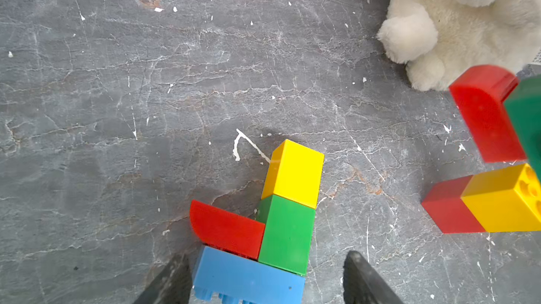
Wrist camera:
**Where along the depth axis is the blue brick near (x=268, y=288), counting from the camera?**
14.5 centimeters

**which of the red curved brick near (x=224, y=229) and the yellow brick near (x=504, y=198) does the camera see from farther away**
the yellow brick

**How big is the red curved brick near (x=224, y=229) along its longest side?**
4.4 centimeters

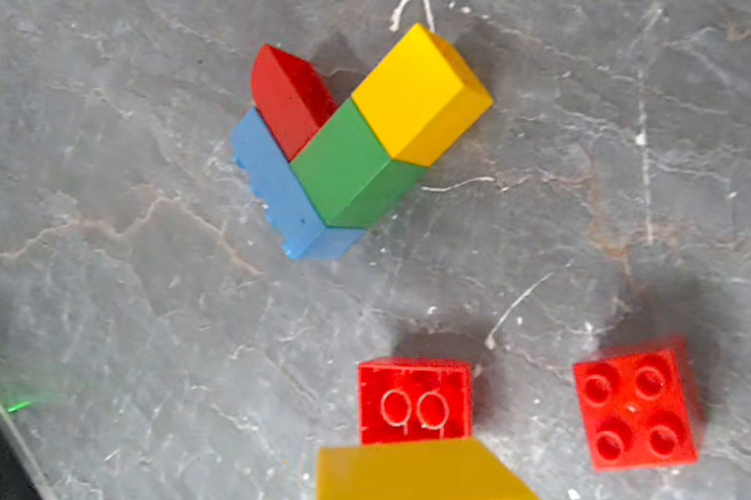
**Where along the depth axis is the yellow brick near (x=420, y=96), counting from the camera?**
24.7 centimeters

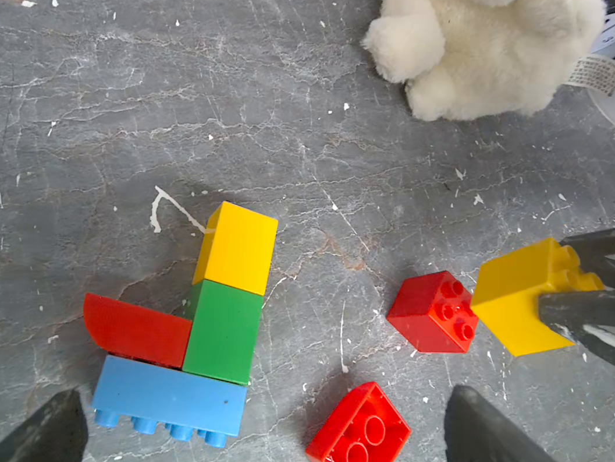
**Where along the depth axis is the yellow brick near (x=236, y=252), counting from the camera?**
19.6 centimeters

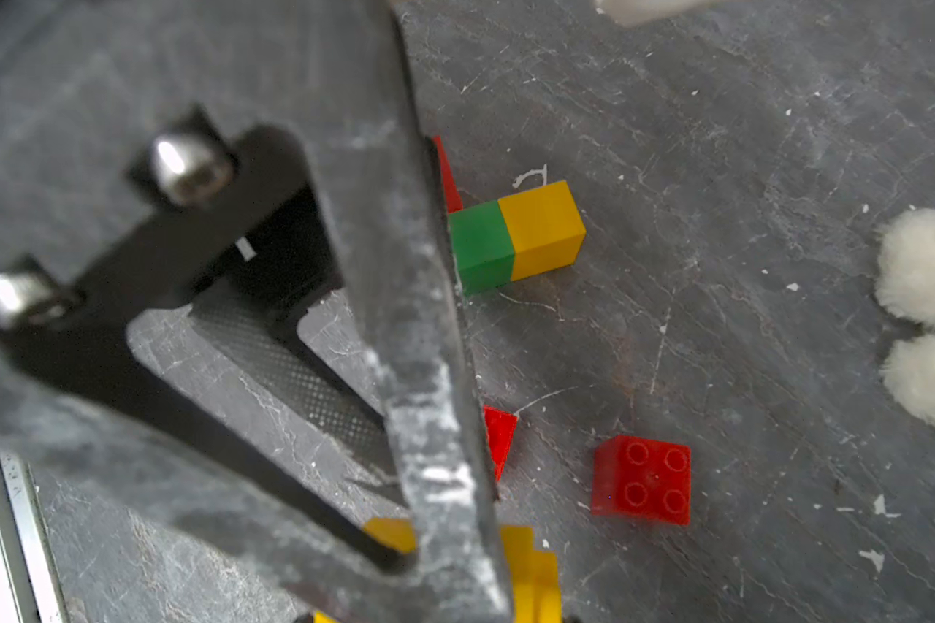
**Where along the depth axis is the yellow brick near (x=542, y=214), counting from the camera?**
25.6 centimeters

